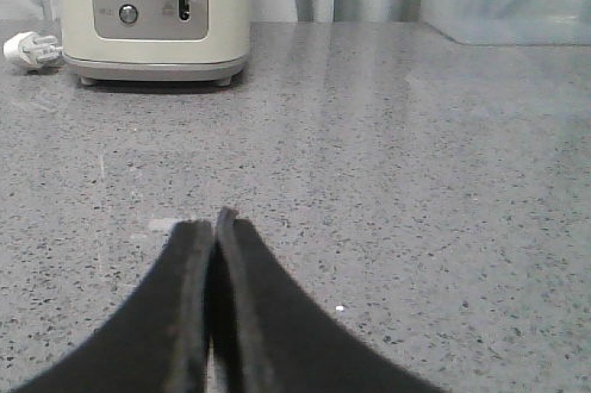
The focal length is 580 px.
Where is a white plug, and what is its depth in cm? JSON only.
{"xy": [32, 51], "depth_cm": 48.6}
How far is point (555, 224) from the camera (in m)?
0.287
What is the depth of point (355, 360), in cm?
6.9
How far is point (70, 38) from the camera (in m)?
0.440
